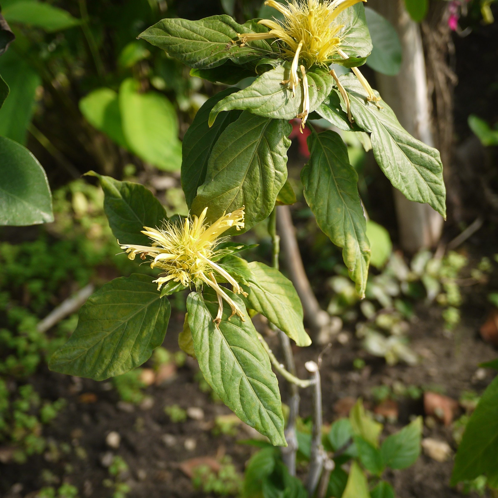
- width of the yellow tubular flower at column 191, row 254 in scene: 0.068 metres
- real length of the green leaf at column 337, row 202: 0.123 metres
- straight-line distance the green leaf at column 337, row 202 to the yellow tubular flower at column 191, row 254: 0.086 metres
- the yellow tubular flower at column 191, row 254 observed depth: 0.332 metres
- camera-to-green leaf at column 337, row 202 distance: 0.328 metres
